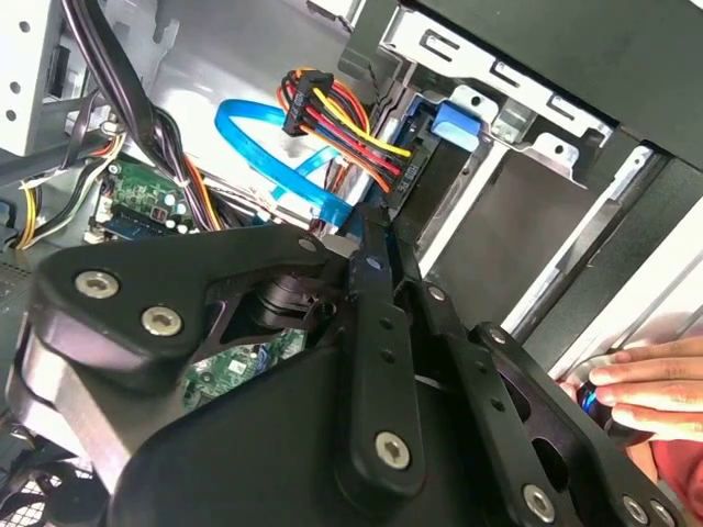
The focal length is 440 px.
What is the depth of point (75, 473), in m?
0.34
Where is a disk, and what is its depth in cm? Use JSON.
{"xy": [445, 187], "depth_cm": 16.8}
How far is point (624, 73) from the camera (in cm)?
13.2
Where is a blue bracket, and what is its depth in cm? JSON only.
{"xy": [456, 122], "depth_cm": 15.5}
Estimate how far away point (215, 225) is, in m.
0.26
